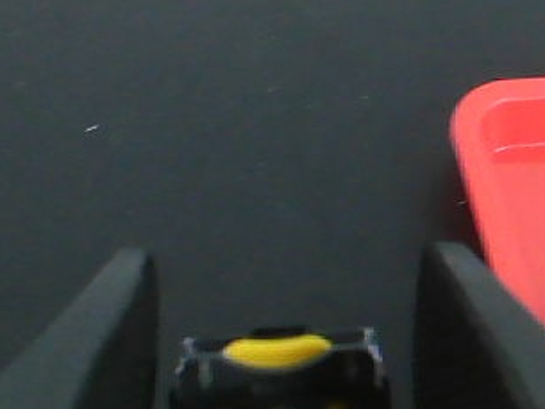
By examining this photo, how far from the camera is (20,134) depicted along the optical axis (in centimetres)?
47.9

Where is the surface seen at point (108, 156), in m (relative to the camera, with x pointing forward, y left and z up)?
(0.472, 0.087, 0.026)

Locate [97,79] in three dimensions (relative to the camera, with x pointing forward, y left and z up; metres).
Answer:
(0.504, 0.100, 0.072)

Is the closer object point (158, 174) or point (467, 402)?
point (467, 402)

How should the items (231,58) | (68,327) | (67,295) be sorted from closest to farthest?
1. (68,327)
2. (67,295)
3. (231,58)

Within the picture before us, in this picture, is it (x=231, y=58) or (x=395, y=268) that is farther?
(x=231, y=58)

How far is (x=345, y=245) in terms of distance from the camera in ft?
1.45

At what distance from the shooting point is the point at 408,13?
539 millimetres

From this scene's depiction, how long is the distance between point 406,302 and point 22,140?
22.0 centimetres

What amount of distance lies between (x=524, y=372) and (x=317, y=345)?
3.0 centimetres

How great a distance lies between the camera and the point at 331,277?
43.2 cm

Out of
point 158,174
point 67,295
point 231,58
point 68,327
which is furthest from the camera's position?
point 231,58

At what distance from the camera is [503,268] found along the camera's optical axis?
1.307ft

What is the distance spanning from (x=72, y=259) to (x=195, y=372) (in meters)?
0.34

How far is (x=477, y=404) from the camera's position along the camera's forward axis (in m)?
0.10

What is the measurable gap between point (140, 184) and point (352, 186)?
110 mm

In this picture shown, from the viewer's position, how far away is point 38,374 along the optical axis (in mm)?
88

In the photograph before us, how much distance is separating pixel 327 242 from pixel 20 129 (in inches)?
7.03

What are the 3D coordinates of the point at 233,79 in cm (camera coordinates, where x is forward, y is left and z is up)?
(50.6, 2.3, 7.2)

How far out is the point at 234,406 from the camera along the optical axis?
109mm

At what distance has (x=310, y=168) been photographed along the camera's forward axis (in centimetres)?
46.9

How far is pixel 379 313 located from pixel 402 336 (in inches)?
0.59

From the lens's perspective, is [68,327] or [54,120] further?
[54,120]
